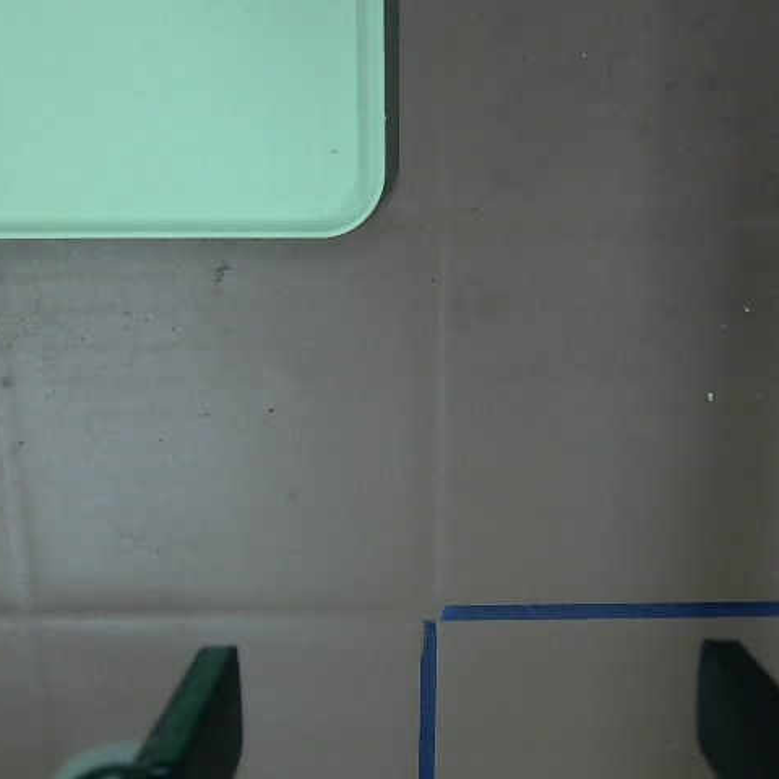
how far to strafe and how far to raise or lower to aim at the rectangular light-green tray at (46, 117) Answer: Left 20.0 cm and up 17.4 cm
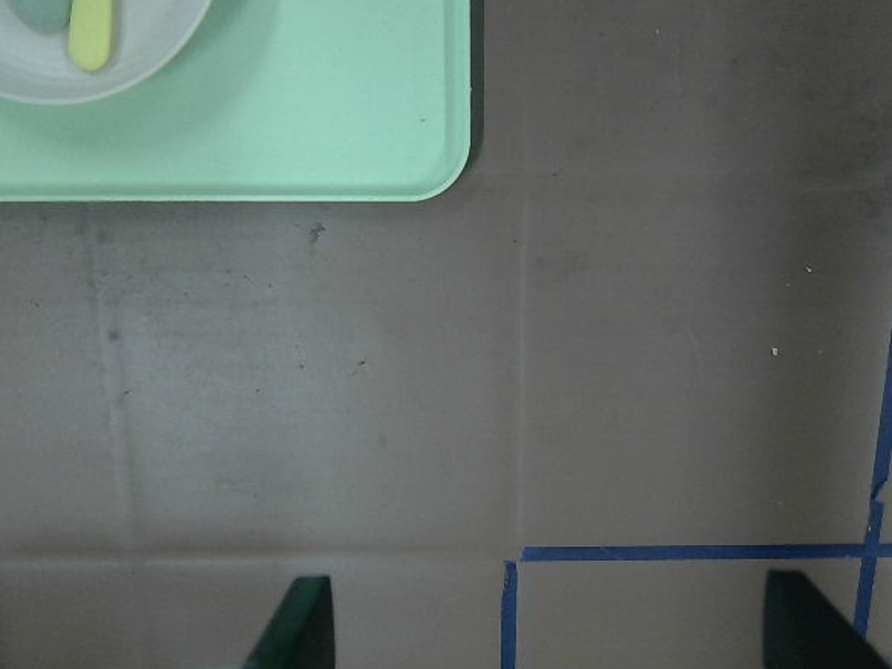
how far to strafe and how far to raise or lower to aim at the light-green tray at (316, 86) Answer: Left 11.0 cm and up 17.1 cm
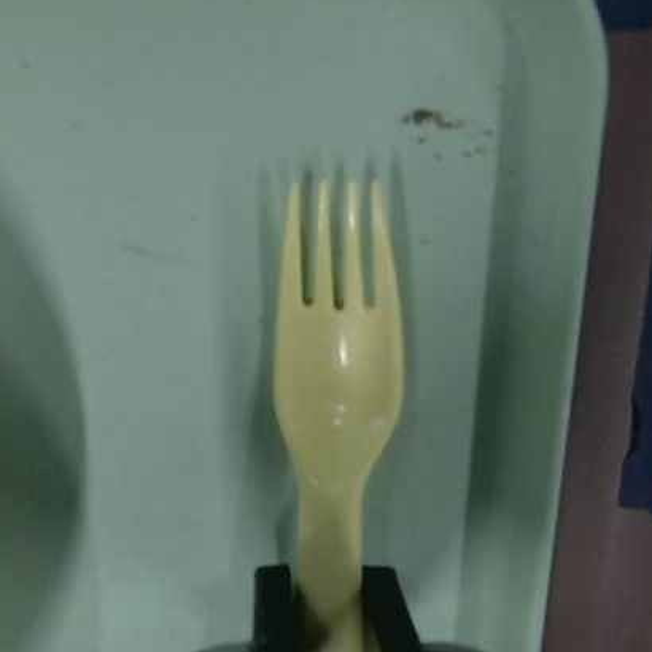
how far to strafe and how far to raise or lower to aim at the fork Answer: Right 0.1 cm and up 5.7 cm
